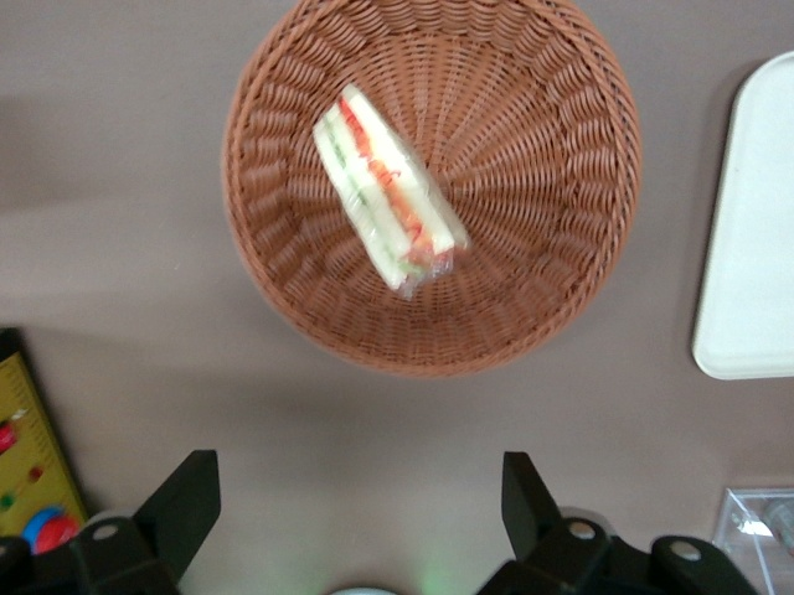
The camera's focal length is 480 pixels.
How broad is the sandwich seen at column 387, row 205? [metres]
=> About 0.057m.
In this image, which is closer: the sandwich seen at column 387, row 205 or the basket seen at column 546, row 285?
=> The sandwich.
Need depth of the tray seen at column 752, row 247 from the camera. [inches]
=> About 15.7in.
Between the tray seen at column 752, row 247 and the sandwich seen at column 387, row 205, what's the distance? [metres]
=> About 0.321m.
